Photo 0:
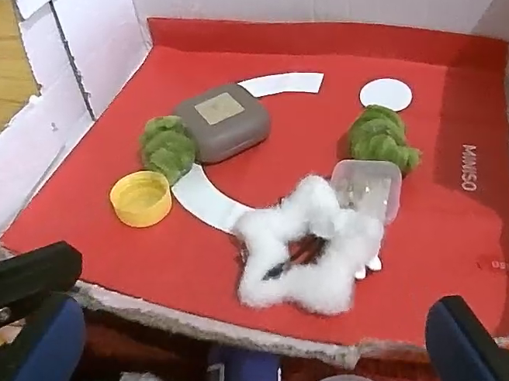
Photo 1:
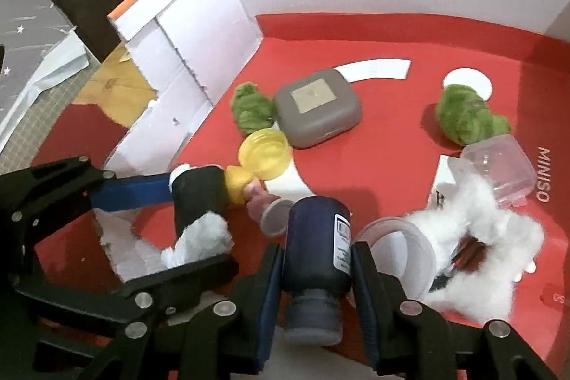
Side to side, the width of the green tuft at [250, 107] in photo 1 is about 0.028 metres.
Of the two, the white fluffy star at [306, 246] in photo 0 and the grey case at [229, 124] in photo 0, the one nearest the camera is the white fluffy star.
